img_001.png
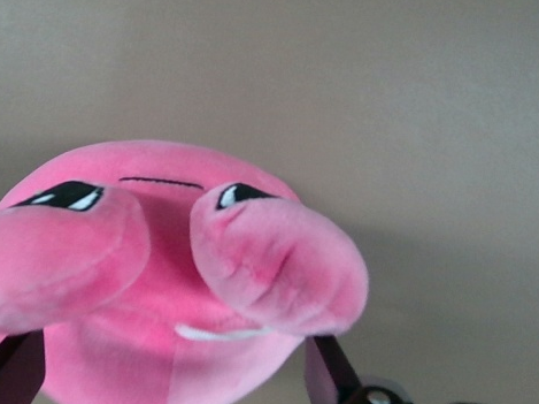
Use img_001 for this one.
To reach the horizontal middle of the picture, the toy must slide right.
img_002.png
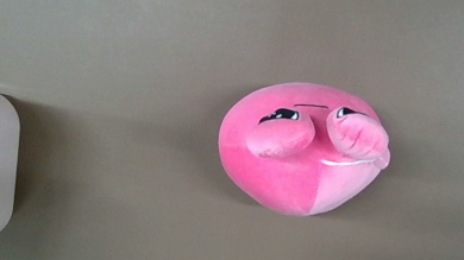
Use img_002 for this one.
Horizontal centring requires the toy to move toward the left.
